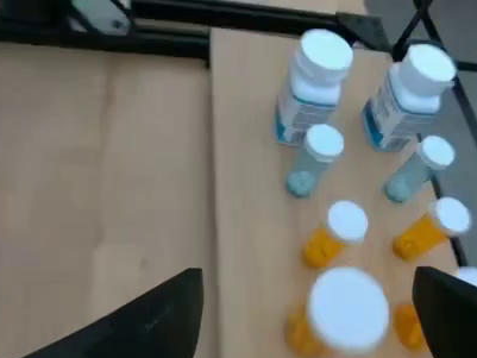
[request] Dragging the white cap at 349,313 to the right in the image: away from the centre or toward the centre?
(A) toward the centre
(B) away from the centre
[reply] (B)
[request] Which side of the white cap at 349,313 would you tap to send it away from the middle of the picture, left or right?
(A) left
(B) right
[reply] (A)
